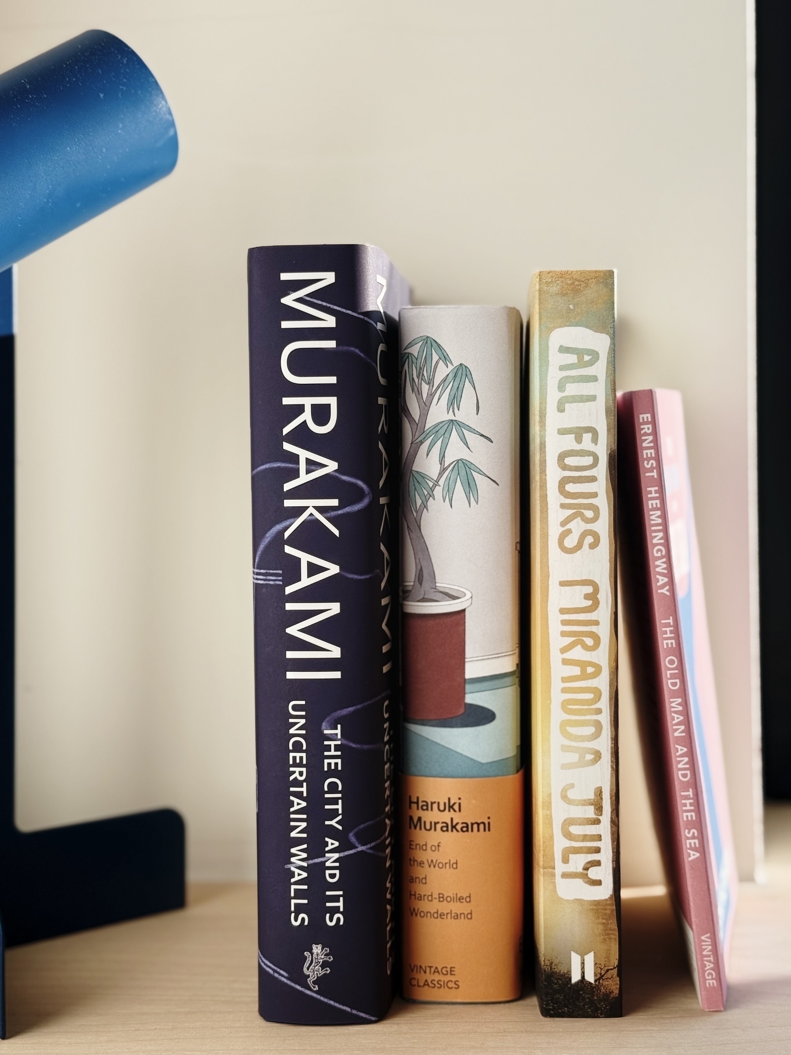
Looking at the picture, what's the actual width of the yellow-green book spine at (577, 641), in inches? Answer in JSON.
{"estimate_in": 0.9}
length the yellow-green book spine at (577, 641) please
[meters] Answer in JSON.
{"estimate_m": 0.226}
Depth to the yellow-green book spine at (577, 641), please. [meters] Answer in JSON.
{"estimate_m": 0.454}
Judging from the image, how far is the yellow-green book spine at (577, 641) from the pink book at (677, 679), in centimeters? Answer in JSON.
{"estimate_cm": 3.4}
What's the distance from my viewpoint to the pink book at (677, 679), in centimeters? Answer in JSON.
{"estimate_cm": 45.8}
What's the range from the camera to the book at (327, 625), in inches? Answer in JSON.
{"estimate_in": 17.8}
